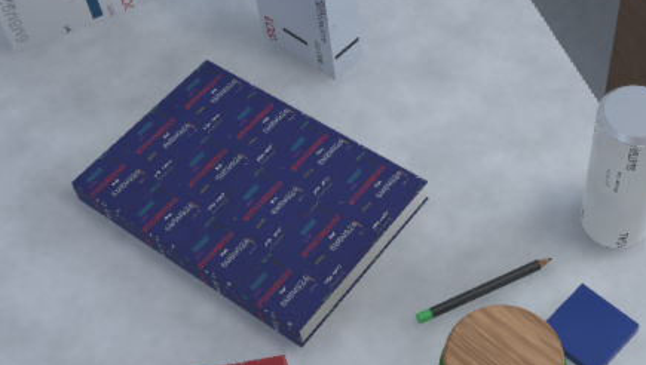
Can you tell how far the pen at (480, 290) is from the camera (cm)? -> Close to 77.0 centimeters.
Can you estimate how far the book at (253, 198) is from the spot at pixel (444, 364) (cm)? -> Around 25.0 centimeters.
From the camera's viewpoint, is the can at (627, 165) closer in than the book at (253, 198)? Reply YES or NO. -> YES
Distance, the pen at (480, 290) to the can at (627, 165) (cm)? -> Approximately 14.5 centimeters.
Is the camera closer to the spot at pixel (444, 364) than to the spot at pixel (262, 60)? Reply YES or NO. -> YES
